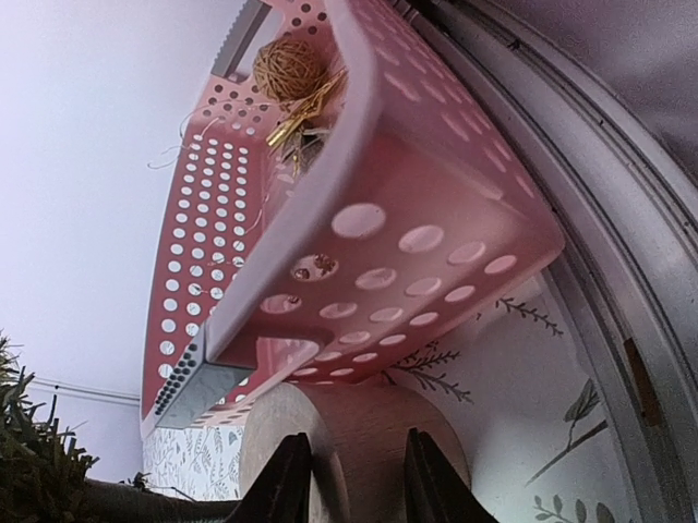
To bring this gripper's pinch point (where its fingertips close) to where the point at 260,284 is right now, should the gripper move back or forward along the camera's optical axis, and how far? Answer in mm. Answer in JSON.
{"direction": "back", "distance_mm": 30}

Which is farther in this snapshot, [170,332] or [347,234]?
[170,332]

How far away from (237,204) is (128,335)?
0.527 m

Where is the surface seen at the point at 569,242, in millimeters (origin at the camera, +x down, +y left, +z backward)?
(-6, -76, -114)

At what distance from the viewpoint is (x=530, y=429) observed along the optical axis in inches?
3.54

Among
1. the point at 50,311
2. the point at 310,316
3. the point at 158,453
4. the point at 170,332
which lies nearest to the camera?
the point at 310,316

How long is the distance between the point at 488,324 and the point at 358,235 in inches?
2.73

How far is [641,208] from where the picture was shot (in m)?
0.116

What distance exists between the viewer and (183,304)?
22.4 cm

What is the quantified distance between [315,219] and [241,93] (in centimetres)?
31.7

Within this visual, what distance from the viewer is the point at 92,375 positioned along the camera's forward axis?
0.776 metres

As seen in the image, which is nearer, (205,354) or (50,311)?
(205,354)

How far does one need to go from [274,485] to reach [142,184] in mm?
406

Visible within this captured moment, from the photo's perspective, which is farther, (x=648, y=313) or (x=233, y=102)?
(x=233, y=102)

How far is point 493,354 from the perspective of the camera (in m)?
0.108

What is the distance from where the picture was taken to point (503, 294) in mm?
108

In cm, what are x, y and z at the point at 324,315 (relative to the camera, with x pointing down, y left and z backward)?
(1.3, 0.6, -8.7)

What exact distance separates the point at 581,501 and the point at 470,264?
0.239 feet

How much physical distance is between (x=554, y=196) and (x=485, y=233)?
2.73 inches

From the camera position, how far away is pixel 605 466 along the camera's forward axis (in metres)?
0.070

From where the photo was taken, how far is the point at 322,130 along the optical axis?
22.2 cm

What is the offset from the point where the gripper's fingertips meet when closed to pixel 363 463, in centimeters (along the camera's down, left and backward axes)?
(0.0, -0.2, 0.8)

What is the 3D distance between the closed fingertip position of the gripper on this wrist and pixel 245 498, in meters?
0.038

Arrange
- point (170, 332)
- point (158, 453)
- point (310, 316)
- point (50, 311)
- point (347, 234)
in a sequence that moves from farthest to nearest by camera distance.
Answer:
point (158, 453)
point (50, 311)
point (170, 332)
point (310, 316)
point (347, 234)

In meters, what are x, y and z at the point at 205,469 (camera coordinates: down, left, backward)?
(0.222, 0.153, -0.330)

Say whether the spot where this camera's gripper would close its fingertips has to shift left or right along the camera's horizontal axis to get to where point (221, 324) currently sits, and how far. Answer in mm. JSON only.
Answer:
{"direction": "left", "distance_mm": 28}

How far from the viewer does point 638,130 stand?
11.9 cm
